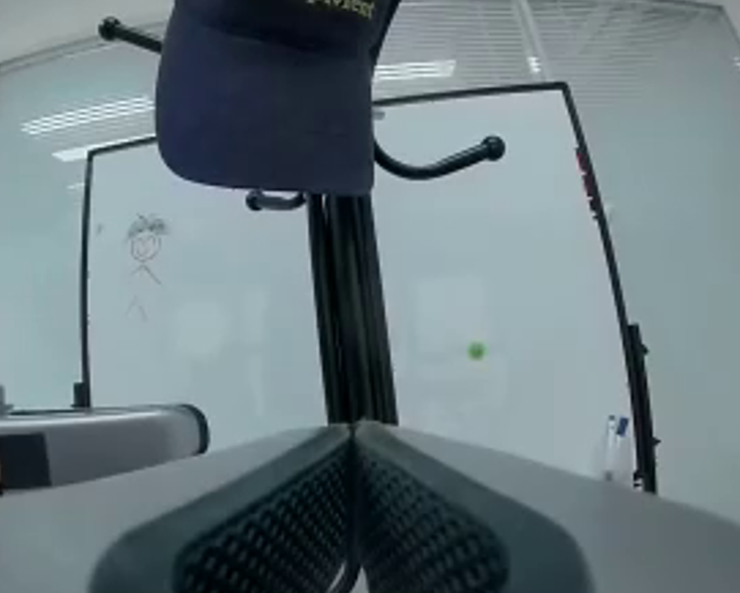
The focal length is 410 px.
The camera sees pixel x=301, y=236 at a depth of thirty-four inches.
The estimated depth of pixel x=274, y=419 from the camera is thirty-three inches.
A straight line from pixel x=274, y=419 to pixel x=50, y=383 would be thirty-five inches long.
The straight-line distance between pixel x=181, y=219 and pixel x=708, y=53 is eighty-three inches.
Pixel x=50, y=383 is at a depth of forty-five inches.
